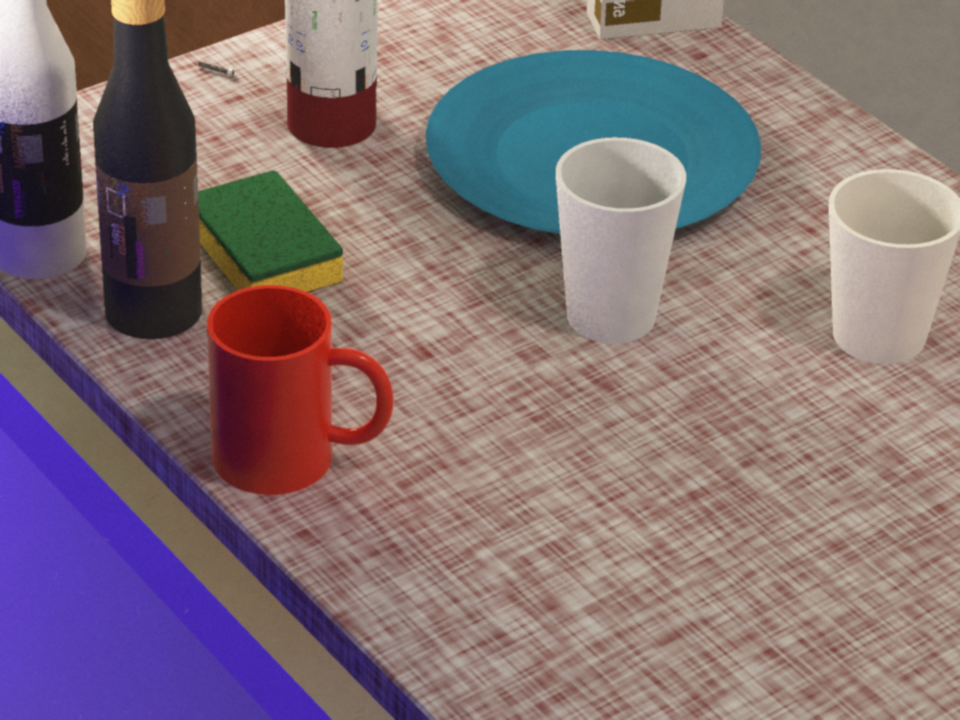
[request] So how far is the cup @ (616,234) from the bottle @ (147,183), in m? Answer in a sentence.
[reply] Going straight from the cup @ (616,234) to the bottle @ (147,183) covers 0.28 meters.
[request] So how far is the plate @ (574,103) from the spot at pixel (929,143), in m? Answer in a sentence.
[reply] Going straight from the plate @ (574,103) to the spot at pixel (929,143) covers 1.34 meters.
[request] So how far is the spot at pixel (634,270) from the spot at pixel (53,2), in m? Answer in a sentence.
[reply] Going straight from the spot at pixel (634,270) to the spot at pixel (53,2) covers 1.64 meters.
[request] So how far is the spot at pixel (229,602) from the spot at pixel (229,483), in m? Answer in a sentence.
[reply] Going straight from the spot at pixel (229,602) to the spot at pixel (229,483) covers 0.98 meters.
